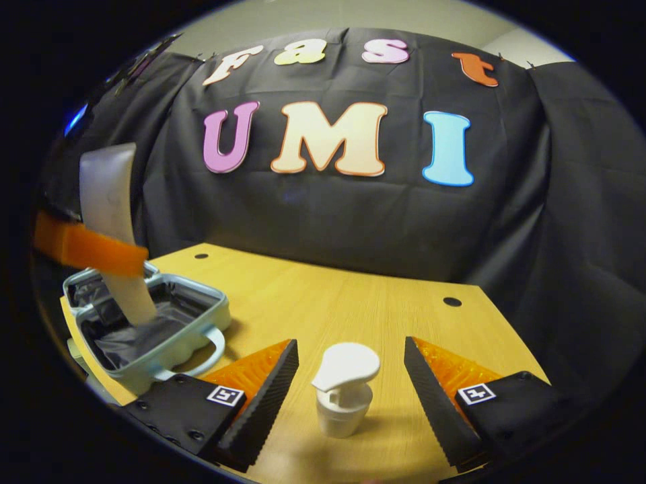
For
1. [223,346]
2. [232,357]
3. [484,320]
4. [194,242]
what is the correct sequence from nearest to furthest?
[223,346] < [232,357] < [484,320] < [194,242]

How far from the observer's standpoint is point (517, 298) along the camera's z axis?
23.31 inches

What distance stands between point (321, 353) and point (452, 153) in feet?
2.45

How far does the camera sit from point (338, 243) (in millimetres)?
719

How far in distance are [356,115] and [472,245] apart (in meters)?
0.65

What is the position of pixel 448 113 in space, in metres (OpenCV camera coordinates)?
(0.421, -0.535, 0.537)

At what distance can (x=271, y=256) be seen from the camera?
2.610 feet

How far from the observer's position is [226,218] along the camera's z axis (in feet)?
2.60

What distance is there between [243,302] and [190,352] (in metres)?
0.23

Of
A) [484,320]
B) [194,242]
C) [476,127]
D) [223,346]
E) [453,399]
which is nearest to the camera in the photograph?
[453,399]

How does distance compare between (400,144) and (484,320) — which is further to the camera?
(400,144)

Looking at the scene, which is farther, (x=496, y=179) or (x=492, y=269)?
(x=492, y=269)

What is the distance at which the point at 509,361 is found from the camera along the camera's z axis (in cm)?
23.9

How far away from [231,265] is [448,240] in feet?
2.44

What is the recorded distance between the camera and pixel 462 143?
0.55 m

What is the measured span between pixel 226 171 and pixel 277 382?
0.83 m

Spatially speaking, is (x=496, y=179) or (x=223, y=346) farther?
(x=496, y=179)

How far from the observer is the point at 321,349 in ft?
1.16

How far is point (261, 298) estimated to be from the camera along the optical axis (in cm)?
51.6

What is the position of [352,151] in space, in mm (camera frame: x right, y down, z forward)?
(86, -333, 636)

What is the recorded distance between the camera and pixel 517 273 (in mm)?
578

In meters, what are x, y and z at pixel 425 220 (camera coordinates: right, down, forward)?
(0.327, -0.082, 0.630)

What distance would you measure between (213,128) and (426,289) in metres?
1.08
